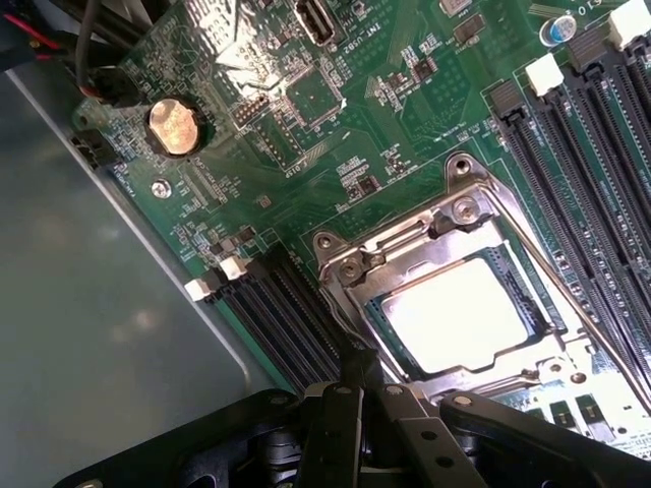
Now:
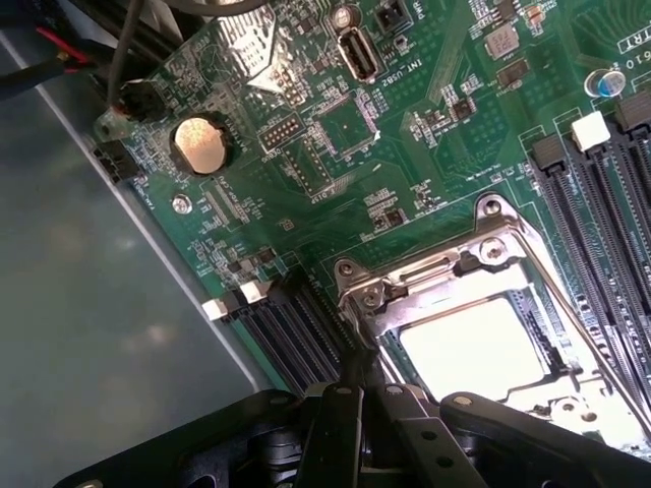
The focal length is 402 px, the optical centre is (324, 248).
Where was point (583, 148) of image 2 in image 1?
[539, 94]
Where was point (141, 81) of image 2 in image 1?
[114, 68]
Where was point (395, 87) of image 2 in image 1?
[356, 54]
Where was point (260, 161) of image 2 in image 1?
[233, 138]
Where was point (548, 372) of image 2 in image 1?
[532, 333]
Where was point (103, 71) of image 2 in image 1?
[73, 56]
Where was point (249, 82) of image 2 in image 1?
[217, 61]
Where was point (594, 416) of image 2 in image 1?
[583, 377]
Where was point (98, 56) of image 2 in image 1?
[70, 44]
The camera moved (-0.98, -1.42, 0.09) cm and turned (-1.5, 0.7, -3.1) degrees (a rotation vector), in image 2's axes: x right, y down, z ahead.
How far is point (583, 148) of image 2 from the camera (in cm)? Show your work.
Same point in image 1: (539, 94)
Lens distortion: small
Corrected for the turn = (539, 94) rotated by (1.5, -0.7, 3.1) degrees = (543, 95)
Disparity in y = 95 - 148 = -53 px
Pixels from centre = 95 - 248 = -153 px
Depth = (focal length · move down - pixels from centre · move ahead) / disparity = (402 · (-1.42) - (-153) · 0.09) / (-53) = (-570.84 - (-13.77)) / (-53) = -557.07 / (-53) = 10.5 cm
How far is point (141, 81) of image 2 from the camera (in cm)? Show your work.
Same point in image 1: (114, 68)
Lens distortion: small
Corrected for the turn = (114, 68) rotated by (1.5, -0.7, 3.1) degrees = (116, 43)
Disparity in y = 43 - 81 = -38 px
Pixels from centre = 43 - 248 = -205 px
Depth = (focal length · move down - pixels from centre · move ahead) / disparity = (402 · (-1.42) - (-205) · 0.09) / (-38) = (-570.84 - (-18.45)) / (-38) = -552.39 / (-38) = 14.5 cm
